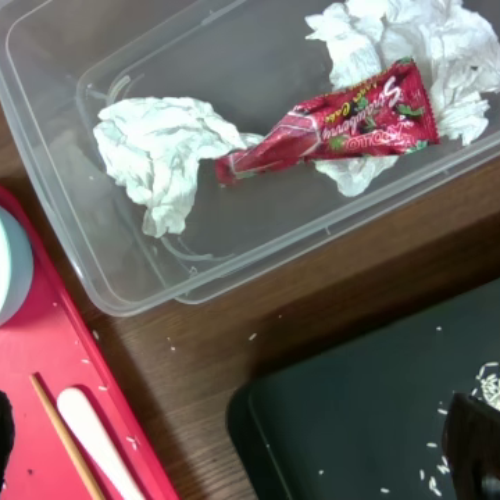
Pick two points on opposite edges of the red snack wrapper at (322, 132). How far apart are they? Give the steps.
Actual span ≈ 13.2 cm
Edge pixels: (217, 166), (428, 99)
Span in the image = √((428 − 217)² + (166 − 99)²) = 221 px
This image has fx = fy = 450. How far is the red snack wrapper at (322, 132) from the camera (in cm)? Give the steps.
Depth = focal length × actual span ÷ span in the image = 450 × 13.2 ÷ 221 = 26.9 cm
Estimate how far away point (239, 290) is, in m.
0.31
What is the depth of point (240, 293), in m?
0.31
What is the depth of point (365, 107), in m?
0.27
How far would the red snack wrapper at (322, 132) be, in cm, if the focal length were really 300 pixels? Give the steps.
Depth = focal length × actual span ÷ span in the image = 300 × 13.2 ÷ 221 = 17.9 cm
